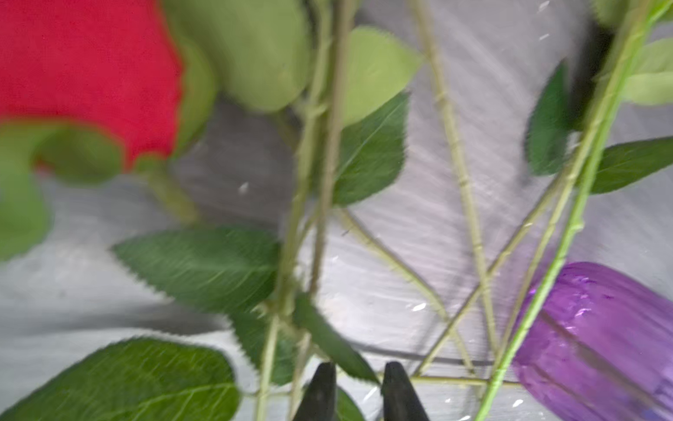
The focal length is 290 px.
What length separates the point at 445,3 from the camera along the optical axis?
11.3 centimetres

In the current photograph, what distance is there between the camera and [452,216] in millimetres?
151

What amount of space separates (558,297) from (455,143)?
13.9cm

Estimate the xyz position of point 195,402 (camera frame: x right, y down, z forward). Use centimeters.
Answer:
(-4.6, 5.9, 9.9)

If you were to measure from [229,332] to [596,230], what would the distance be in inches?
10.65

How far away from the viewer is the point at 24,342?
0.099 metres

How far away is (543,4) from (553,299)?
0.554ft

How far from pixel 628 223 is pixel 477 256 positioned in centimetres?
18.1

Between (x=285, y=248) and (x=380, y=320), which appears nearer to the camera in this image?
(x=285, y=248)

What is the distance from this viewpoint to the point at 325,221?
0.098 meters

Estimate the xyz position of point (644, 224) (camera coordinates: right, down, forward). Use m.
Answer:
(0.284, 0.013, 0.247)

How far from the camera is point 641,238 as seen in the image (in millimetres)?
255

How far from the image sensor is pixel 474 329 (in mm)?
194

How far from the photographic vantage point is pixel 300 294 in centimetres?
10.5

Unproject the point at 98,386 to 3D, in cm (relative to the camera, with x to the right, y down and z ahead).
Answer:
(-7.1, 4.9, 9.2)

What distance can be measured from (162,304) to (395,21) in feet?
0.426

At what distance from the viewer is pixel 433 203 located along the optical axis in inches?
5.65

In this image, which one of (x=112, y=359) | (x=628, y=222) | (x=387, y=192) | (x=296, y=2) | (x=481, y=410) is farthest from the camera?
(x=628, y=222)

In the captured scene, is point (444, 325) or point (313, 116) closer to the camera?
point (313, 116)

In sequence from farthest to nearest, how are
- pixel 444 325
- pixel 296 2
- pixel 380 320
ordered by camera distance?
pixel 444 325
pixel 380 320
pixel 296 2

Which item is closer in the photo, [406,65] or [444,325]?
[406,65]

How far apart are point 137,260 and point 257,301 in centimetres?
3.8

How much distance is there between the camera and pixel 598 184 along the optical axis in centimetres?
14.2
